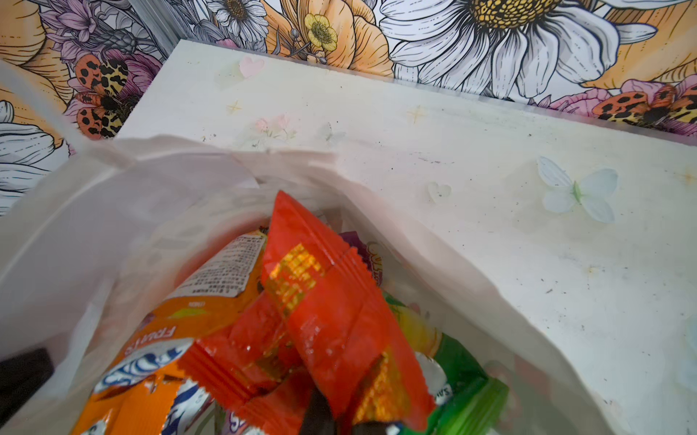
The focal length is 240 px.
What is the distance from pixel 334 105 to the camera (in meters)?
0.432

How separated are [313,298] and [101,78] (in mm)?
654

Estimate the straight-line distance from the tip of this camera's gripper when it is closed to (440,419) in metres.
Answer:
0.070

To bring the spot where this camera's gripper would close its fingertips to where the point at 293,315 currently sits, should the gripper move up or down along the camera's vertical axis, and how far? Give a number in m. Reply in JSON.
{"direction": "up", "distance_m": 0.027}

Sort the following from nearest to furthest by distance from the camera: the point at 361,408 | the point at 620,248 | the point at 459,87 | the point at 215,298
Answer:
the point at 361,408 → the point at 215,298 → the point at 620,248 → the point at 459,87

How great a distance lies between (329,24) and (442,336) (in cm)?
47.7

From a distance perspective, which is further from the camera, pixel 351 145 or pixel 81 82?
pixel 81 82

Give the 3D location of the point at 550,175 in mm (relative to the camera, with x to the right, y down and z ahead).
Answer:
(306, -75, 357)

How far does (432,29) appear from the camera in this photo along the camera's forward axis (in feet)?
1.198

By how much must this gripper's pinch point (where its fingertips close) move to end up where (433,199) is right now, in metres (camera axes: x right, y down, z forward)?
(0.138, -0.093, 0.268)

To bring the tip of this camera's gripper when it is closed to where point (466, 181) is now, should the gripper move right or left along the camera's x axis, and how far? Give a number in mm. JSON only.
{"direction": "right", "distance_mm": 189}

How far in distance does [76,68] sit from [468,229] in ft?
2.278

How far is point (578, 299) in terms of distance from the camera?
306mm

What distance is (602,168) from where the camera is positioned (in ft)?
1.157

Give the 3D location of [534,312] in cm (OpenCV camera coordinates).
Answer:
(24.3, 9.6, 30.7)

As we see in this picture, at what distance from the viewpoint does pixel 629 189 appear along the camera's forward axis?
1.117 feet

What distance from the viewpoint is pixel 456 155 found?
381mm

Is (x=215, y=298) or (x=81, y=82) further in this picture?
(x=81, y=82)

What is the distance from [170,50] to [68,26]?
177mm

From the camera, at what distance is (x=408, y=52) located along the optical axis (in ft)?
1.335

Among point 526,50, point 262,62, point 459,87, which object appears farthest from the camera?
point 262,62

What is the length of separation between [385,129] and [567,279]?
320mm

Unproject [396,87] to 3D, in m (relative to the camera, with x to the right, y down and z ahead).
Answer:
(0.098, -0.237, 0.432)

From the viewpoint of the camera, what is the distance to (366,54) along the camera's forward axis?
1.435 ft

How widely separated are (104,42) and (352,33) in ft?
1.491

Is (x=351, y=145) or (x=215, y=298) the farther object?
(x=351, y=145)

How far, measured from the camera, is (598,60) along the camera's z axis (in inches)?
12.99
